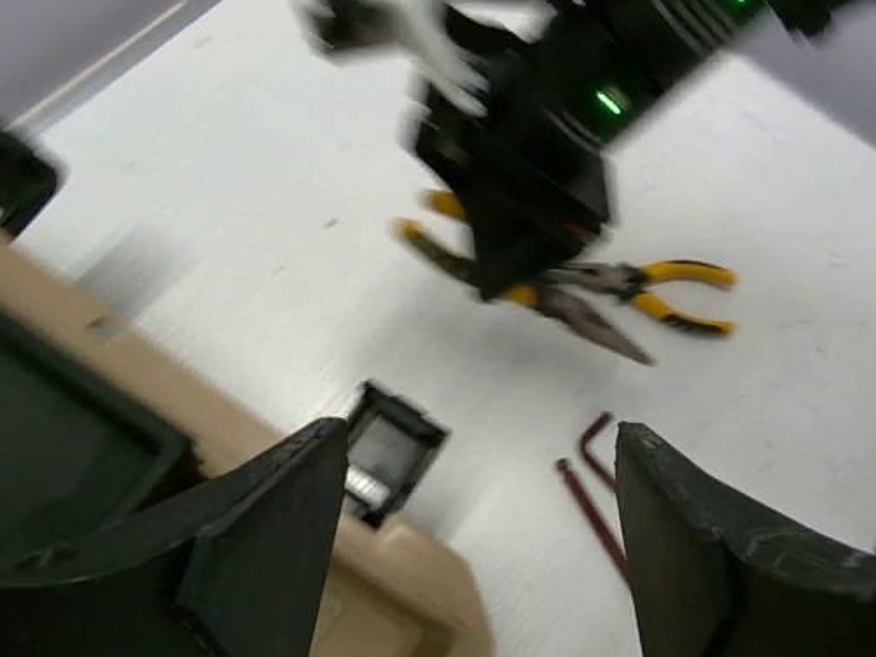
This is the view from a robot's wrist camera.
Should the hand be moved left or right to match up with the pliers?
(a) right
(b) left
(a) right
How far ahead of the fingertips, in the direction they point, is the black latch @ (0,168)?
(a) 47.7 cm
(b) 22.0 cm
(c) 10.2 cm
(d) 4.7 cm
(b) 22.0 cm
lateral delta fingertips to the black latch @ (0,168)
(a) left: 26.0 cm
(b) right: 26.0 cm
(a) left: 26.0 cm
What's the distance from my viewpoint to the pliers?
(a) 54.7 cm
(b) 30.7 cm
(a) 54.7 cm
